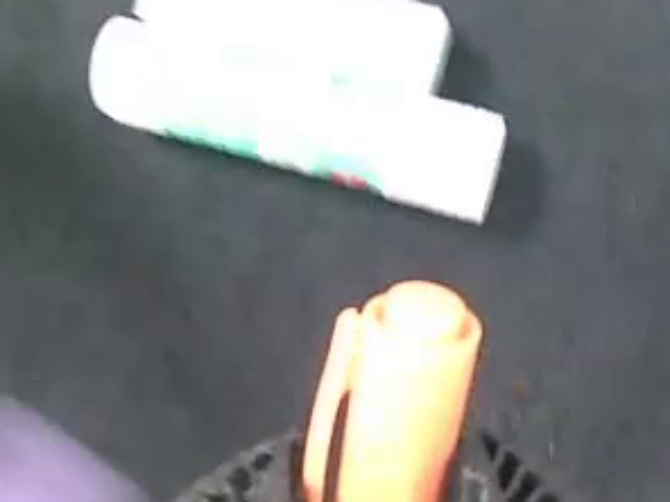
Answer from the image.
(1) Quick check: how far is the white eraser at x=293, y=12 from the glue stick at x=293, y=141?
Solution: Approximately 2.8 centimetres
(2) distance camera the white eraser at x=293, y=12
Solution: Approximately 22.5 centimetres
(3) Quick one: depth of the glue stick at x=293, y=141?
Solution: Approximately 22.2 centimetres
(4) how far away is the spot at x=528, y=267 from the camera in this shot
Solution: Approximately 21.4 centimetres
(5) The spot at x=605, y=134 is how far from the camera?
Solution: Approximately 20.9 centimetres
